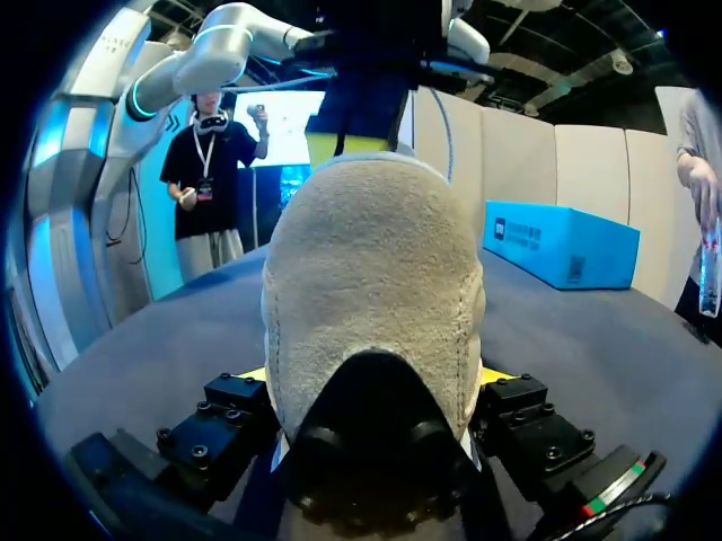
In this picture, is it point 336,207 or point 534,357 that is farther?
point 534,357

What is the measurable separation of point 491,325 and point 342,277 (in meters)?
0.212

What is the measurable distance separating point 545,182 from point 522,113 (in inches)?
144.78

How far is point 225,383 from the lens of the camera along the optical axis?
2.81 inches

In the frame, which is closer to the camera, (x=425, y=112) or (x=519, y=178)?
(x=425, y=112)

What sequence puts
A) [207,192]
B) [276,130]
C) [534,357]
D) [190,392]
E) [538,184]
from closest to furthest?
[190,392], [534,357], [207,192], [276,130], [538,184]

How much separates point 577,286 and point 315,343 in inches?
17.98

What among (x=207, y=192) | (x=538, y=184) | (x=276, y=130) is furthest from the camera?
(x=538, y=184)

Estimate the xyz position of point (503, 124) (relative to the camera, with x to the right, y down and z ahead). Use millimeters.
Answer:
(1137, -1372, 1580)

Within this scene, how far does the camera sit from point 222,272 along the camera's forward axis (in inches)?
14.96

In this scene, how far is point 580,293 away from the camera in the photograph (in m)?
0.300

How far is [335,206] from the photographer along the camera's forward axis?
6.5 centimetres

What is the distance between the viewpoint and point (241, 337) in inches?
7.54

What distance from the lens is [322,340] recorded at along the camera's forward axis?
0.064 metres

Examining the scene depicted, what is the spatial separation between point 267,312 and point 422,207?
59 mm

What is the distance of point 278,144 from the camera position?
1477 millimetres

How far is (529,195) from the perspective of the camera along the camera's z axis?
1.734m

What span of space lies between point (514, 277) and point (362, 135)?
1.283 ft

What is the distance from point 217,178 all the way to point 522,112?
18.823ft

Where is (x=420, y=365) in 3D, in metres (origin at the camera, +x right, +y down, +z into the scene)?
(0.012, 0.024, 0.061)

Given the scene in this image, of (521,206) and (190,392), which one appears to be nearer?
(190,392)

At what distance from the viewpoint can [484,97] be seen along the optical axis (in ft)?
11.877

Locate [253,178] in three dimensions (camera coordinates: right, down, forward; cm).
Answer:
(-93.6, -74.9, 151.3)
